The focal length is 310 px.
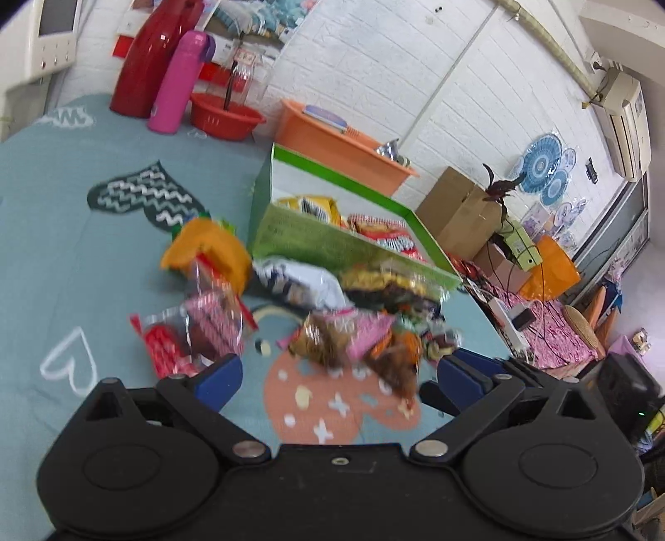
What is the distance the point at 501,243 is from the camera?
1.048 m

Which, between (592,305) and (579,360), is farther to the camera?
(592,305)

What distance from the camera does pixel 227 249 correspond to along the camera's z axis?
0.219 m

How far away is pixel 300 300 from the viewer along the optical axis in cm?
26.5

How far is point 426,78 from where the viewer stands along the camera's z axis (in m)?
0.689

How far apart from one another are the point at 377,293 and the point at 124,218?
0.260 m

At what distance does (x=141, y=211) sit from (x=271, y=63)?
0.501 m

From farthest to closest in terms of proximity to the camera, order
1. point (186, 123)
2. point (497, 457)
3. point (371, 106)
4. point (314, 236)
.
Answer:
point (371, 106) > point (186, 123) > point (314, 236) > point (497, 457)

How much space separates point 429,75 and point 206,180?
0.681 metres

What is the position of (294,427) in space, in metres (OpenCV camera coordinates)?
(-0.032, 0.098, 0.196)

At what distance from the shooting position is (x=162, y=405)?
7.6 centimetres

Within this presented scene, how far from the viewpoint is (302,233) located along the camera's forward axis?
300 mm

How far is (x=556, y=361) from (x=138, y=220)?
1.217 meters

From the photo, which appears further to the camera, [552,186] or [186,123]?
[552,186]

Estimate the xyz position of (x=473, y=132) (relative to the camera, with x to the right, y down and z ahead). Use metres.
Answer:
(0.434, -0.501, 0.855)

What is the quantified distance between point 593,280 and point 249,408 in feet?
9.987

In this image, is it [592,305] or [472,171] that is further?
[592,305]

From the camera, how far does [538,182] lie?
3.647ft

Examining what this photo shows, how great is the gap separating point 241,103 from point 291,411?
614 millimetres

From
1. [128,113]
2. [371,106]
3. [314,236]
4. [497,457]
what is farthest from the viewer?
[371,106]

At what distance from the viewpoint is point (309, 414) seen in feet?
0.690

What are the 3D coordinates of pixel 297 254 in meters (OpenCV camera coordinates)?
(-0.045, -0.032, 0.316)

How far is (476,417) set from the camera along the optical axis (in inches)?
2.66
